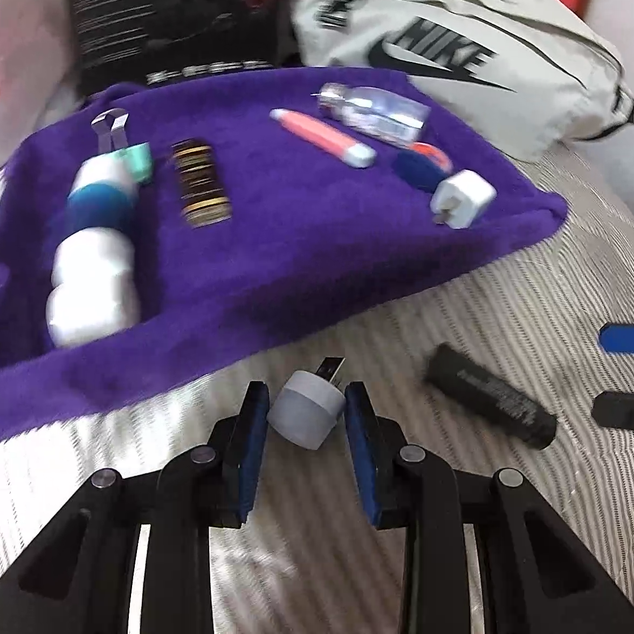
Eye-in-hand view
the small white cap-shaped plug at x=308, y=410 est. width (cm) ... 2.3
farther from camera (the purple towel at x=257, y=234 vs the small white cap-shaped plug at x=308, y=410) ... purple towel
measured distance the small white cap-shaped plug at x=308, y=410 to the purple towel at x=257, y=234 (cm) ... 9.7
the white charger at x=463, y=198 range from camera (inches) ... 6.7
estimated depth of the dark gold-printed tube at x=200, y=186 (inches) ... 6.6
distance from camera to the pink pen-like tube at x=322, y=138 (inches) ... 8.1
